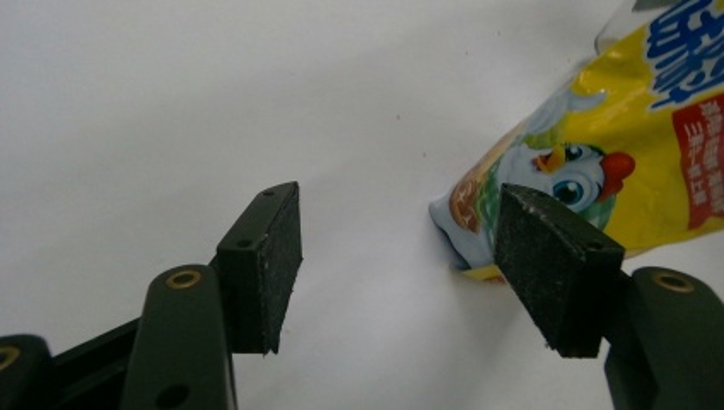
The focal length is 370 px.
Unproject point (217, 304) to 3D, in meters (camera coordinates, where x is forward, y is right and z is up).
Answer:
(0.064, -0.025, -0.017)

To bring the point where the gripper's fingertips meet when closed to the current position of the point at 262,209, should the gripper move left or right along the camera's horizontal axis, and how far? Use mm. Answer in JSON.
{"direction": "left", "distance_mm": 34}

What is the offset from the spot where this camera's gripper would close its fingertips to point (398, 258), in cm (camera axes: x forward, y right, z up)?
(7.4, 0.8, -2.5)

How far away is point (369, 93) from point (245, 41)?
0.261 ft

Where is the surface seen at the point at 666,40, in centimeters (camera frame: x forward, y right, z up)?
(12.1, 10.0, 5.4)

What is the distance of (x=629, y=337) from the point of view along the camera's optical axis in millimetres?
66

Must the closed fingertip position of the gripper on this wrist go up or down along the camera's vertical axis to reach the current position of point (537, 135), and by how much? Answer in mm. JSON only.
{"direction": "up", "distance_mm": 29}

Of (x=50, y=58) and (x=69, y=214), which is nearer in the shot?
(x=69, y=214)

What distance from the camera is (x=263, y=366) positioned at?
0.15 m

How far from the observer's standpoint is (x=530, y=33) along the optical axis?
0.32 meters

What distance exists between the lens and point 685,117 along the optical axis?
4.03 inches

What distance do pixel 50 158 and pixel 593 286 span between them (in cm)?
20.1

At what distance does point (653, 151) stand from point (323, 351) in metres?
0.14

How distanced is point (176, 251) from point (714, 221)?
0.18 meters

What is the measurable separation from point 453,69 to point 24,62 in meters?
0.24

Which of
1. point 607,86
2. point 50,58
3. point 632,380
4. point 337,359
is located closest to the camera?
point 632,380

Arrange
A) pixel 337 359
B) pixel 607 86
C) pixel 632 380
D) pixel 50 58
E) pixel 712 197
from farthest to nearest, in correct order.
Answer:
pixel 50 58 → pixel 337 359 → pixel 607 86 → pixel 712 197 → pixel 632 380

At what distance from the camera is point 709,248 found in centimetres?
26.4

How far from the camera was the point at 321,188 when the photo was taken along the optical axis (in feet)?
0.62

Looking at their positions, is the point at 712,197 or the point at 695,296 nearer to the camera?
the point at 695,296

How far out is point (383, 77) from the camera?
0.24 meters

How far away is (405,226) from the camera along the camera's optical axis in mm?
195

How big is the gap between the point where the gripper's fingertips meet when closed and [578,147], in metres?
0.07

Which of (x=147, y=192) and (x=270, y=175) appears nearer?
(x=147, y=192)

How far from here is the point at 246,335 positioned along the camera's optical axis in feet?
0.25

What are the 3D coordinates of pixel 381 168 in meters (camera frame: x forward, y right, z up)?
(0.208, 0.011, 0.021)

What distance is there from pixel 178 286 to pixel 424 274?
13.5cm
